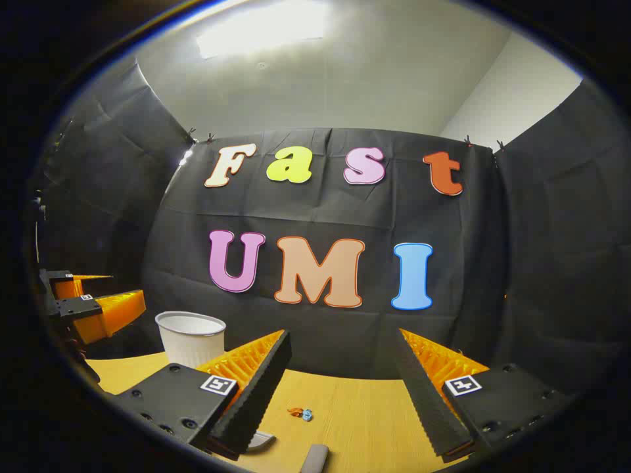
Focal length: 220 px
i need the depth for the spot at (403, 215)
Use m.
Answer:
Estimated at 0.788 m.
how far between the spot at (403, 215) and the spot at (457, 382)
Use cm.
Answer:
My estimate is 80.6 cm.
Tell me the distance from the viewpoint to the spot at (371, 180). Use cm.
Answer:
It's 85.0 cm away.
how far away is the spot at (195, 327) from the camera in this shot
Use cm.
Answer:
Maybe 48.1 cm.
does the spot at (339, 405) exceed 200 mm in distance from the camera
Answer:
yes
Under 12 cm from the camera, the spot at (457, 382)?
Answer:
yes
